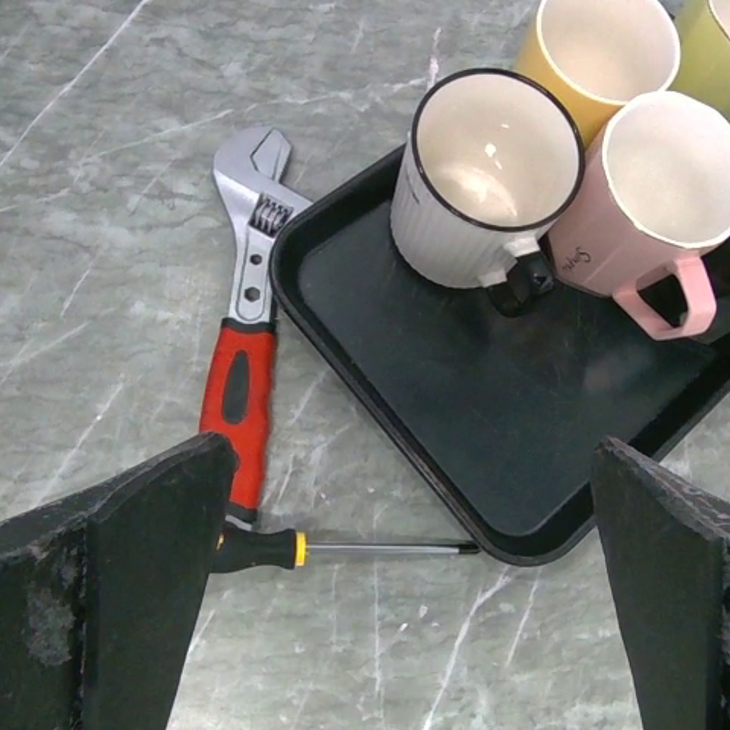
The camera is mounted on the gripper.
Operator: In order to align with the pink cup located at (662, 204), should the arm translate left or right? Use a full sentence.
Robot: The side of the gripper that the pink cup located at (662, 204) is on is the right.
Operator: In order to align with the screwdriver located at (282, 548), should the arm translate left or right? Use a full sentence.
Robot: The side of the gripper that the screwdriver located at (282, 548) is on is the left.
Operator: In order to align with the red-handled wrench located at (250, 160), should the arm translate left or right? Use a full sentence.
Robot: The side of the gripper that the red-handled wrench located at (250, 160) is on is the left.
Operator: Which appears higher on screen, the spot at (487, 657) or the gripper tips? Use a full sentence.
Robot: In the picture, the gripper tips appear higher than the spot at (487, 657).
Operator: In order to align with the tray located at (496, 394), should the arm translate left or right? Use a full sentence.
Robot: The side of the gripper that the tray located at (496, 394) is on is the right.
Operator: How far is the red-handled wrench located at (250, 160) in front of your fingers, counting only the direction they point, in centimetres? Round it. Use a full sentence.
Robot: The approach-axis offset between the TCP and the red-handled wrench located at (250, 160) is 26 centimetres.
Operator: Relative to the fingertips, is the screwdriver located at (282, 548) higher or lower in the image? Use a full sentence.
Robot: The screwdriver located at (282, 548) is lower in the image.
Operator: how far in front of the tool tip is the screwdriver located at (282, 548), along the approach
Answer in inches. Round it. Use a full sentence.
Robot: In the gripper's forward direction, the gap from the tips to the screwdriver located at (282, 548) measures 2 inches.
